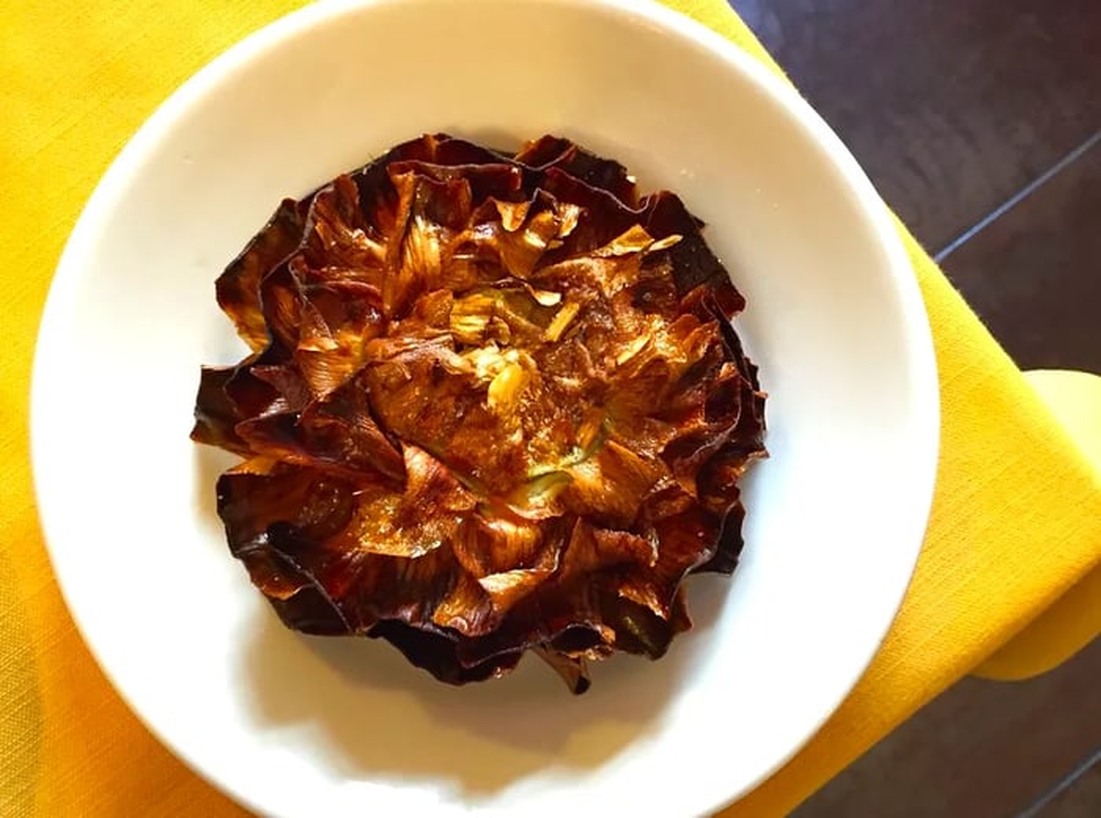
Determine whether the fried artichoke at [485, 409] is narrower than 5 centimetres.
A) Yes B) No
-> B
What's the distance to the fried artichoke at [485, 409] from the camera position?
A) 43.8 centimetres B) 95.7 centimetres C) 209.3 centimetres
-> A
